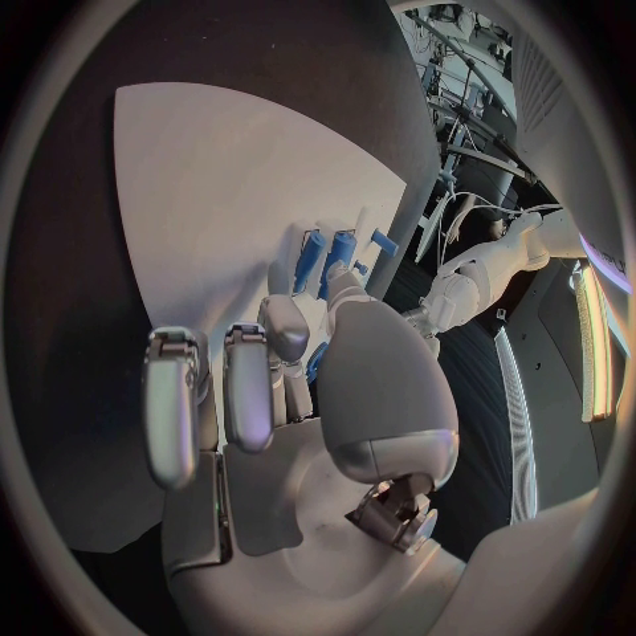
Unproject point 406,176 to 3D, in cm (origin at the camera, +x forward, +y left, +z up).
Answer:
(26.2, -17.0, 20.7)

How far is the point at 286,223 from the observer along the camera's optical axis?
0.407 feet

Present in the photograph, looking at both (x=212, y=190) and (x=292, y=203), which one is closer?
(x=212, y=190)

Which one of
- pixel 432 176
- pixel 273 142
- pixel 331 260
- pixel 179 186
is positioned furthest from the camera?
pixel 432 176

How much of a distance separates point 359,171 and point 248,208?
0.406 feet

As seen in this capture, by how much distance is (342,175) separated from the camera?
0.458 ft

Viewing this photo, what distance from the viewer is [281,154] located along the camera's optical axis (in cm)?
9.1

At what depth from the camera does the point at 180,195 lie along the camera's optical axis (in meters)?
0.063

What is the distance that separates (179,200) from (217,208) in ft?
0.071

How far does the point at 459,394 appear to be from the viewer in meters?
1.149

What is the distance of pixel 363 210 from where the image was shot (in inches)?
7.81

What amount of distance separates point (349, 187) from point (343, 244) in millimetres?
51

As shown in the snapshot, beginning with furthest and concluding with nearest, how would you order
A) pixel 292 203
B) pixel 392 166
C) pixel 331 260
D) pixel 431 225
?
pixel 431 225
pixel 392 166
pixel 331 260
pixel 292 203

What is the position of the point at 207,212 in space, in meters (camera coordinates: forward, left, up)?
(0.078, 0.056, 0.044)

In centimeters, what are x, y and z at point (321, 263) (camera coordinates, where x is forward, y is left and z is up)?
(16.6, -0.7, 4.2)

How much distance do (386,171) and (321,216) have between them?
0.432ft

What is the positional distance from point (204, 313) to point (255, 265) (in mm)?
45

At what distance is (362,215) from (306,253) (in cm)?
11.2

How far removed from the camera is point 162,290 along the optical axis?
7.7 centimetres

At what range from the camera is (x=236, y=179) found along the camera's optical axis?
0.080 meters

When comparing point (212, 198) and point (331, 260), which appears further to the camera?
point (331, 260)

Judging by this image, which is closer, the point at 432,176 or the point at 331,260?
the point at 331,260

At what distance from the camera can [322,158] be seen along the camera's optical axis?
11.4cm
